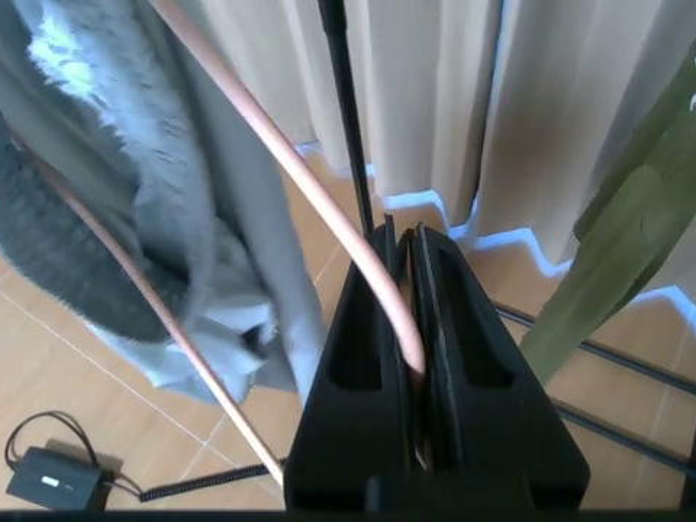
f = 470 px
dist the surface at column 631, row 68 to the surface at column 235, row 464? Answer in cm. Roughly is fine. -> 103 cm.
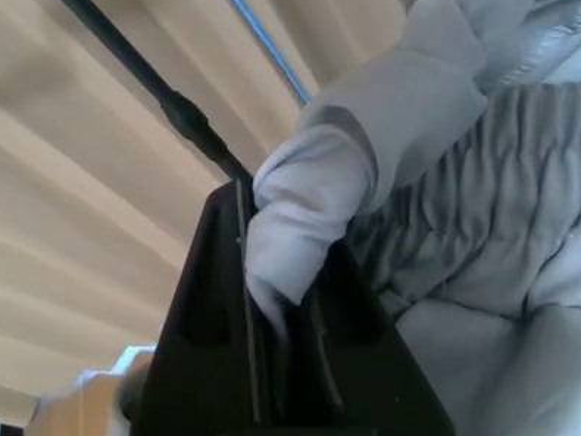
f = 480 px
dist the surface at column 27, row 112 to the surface at column 116, row 298? Answer in cm. Roughly is fine. -> 58 cm.
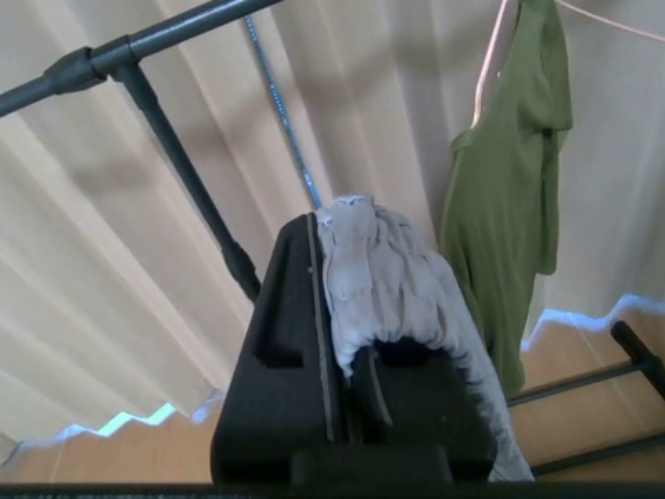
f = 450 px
dist the surface at column 135, row 363 to the surface at column 651, row 272? Answer in cm. Roughly is fine. -> 127 cm.
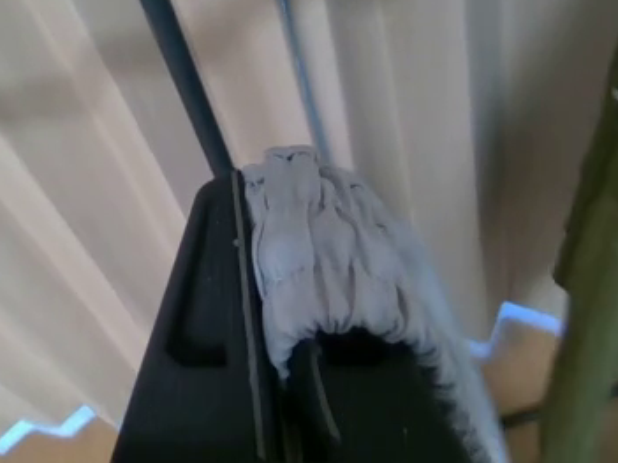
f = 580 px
dist the surface at column 73, row 326 to the surface at column 305, row 88? Answer in cm. Roughly is fine. -> 63 cm.
